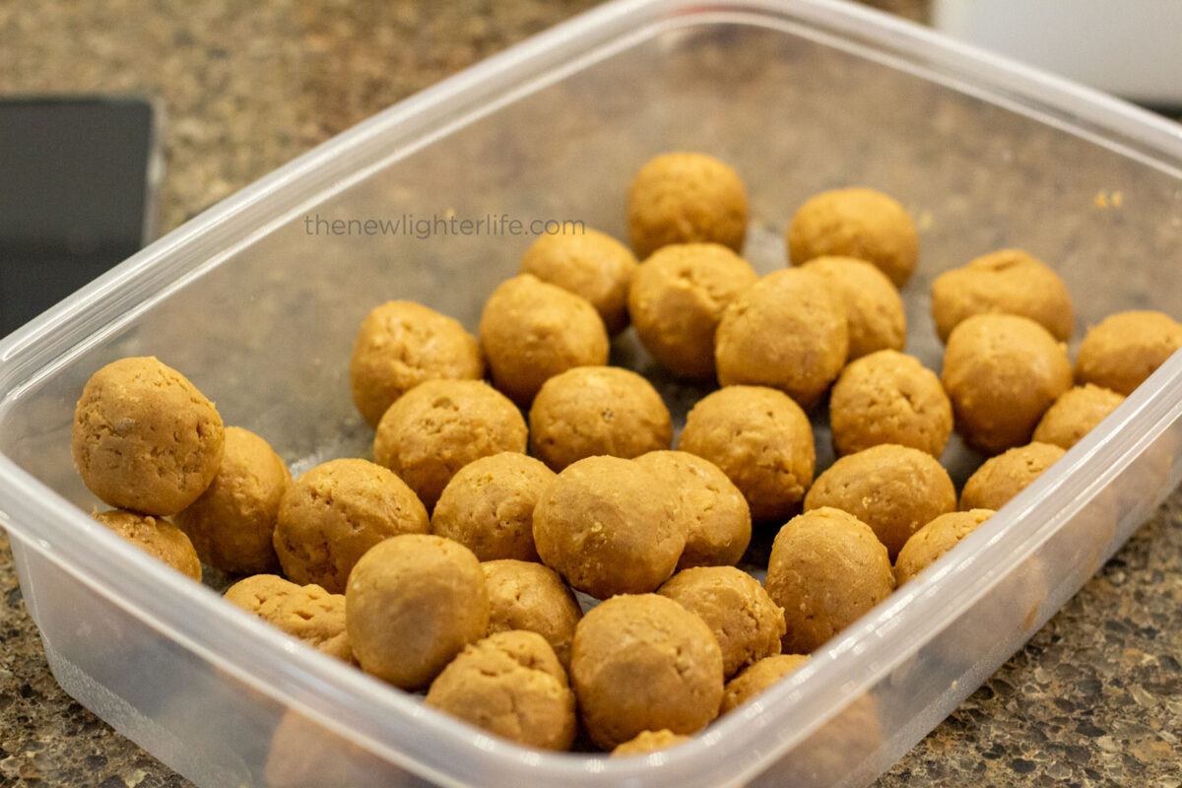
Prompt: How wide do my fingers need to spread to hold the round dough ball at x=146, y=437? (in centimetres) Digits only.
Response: 2.8

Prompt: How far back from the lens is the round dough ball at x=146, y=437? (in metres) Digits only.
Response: 0.348

